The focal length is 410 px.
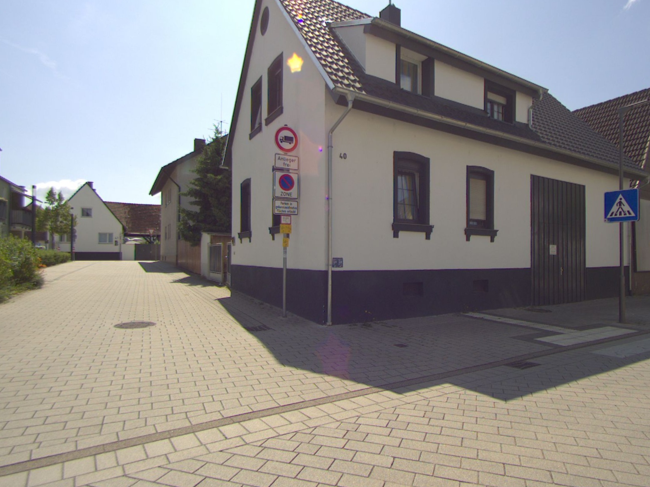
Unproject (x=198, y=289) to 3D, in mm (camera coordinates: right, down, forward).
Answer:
(-4593, 1612, 14882)

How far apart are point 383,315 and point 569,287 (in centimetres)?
838

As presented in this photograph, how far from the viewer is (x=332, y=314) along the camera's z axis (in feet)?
28.2

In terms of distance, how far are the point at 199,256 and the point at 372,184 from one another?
1307cm

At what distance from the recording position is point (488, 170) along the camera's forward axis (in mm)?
11440

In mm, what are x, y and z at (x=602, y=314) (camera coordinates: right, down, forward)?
(7160, 1763, 10349)

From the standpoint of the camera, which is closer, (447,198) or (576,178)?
(447,198)

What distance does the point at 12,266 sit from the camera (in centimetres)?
1283

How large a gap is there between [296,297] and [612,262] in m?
13.5

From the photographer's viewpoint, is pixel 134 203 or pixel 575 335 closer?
pixel 575 335

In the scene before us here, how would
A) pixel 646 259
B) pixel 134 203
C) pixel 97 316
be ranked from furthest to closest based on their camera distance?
pixel 134 203, pixel 646 259, pixel 97 316

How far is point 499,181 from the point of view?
1180cm

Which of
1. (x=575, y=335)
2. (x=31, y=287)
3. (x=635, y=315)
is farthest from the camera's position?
(x=31, y=287)

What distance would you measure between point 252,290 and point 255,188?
296cm

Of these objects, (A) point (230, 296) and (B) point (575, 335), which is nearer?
(B) point (575, 335)

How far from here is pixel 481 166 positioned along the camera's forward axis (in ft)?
37.4

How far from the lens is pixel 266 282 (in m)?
11.4

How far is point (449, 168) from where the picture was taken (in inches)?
419

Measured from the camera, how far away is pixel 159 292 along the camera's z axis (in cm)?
1369

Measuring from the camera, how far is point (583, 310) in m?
11.3

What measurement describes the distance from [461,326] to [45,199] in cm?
3870

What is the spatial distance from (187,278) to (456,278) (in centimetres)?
1282

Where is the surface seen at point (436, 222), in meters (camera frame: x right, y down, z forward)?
(2.86, -0.52, 10.36)
